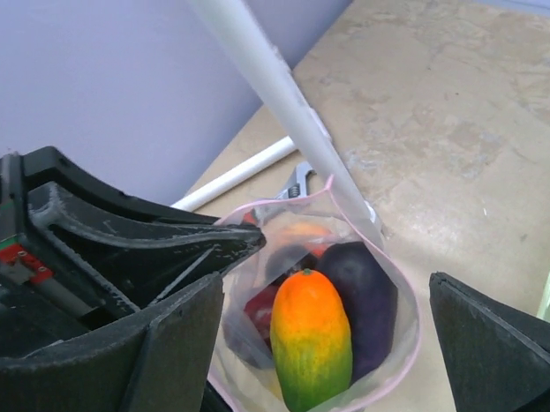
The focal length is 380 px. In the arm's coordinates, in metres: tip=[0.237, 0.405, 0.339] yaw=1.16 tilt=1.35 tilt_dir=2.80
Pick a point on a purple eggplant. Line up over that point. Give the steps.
Purple eggplant: at (348, 265)
Going straight down, the gripper lands at: (424, 382)
Gap right in the picture ≈ -0.032 m
Gap up in the picture ≈ 0.072 m
Picture right, in the arm's axes = (cos(yaw), sin(yaw)) = (cos(1.16), sin(1.16)) = (0.399, 0.917)
Picture up, in the arm's axes = (-sin(yaw), cos(yaw)) = (-0.917, 0.399)
Move = gap right × picture right + gap up × picture up = -0.032 × (0.399, 0.917) + 0.072 × (-0.917, 0.399) = (-0.079, -0.001) m
Target = tip + move = (0.237, 0.405) + (-0.079, -0.001) = (0.158, 0.404) m
Distance to move = √((-0.079)² + (-0.001)²) = 0.079 m
Already lined up (within 0.02 m)? 0.079 ≥ 0.02, so no
